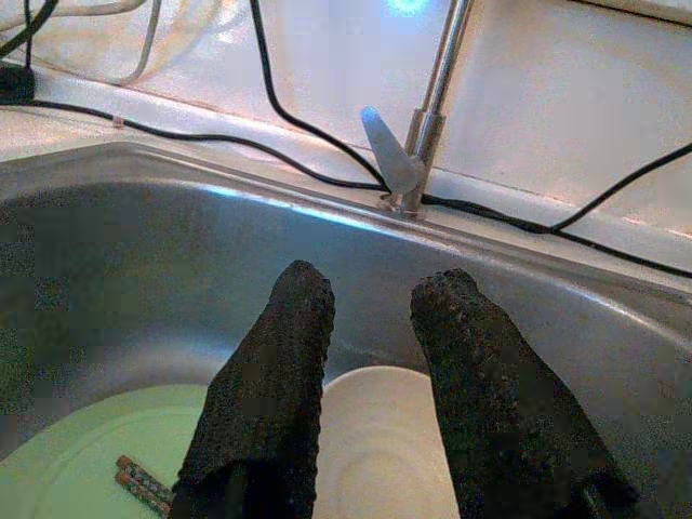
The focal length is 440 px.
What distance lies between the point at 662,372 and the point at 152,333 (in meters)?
0.382

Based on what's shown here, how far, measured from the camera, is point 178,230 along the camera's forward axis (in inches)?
13.79

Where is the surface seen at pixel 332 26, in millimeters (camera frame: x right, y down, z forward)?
(-11, -203, 386)

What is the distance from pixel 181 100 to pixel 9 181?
203 mm

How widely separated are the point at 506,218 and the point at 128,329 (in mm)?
344

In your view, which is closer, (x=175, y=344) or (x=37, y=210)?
(x=37, y=210)

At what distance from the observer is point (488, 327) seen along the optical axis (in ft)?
0.248

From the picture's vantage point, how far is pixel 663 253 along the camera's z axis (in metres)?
0.397

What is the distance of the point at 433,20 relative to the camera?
0.369 metres

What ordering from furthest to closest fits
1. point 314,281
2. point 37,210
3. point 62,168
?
point 62,168
point 37,210
point 314,281

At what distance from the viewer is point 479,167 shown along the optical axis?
41.2 cm

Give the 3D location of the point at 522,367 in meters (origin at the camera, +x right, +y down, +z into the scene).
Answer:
(0.028, 0.018, 0.067)

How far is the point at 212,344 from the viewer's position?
38.6 cm

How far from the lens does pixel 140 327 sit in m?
0.359

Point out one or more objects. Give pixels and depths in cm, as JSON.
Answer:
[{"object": "white plate", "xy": [378, 455], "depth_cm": 29.8}]

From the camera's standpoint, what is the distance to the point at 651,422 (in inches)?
11.21

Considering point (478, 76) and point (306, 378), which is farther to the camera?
point (478, 76)

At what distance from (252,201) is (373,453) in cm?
21.1
